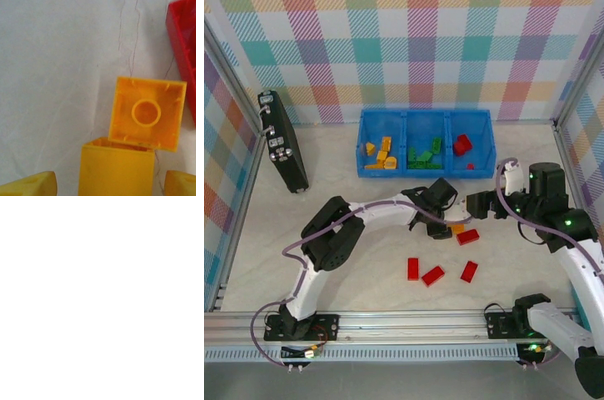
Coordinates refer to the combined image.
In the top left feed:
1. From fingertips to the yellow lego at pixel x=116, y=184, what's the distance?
That's about 1.7 centimeters.
